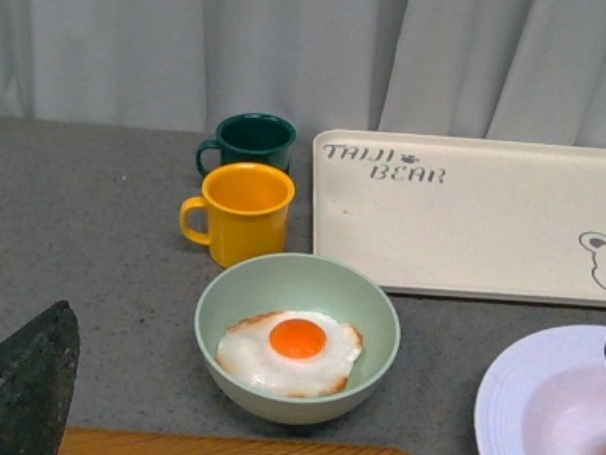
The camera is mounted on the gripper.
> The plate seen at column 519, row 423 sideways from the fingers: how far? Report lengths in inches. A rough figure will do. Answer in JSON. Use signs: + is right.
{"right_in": 6}
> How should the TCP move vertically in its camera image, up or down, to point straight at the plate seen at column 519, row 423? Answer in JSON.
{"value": "down"}
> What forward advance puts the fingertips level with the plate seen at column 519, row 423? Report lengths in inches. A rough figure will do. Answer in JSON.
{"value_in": 8}
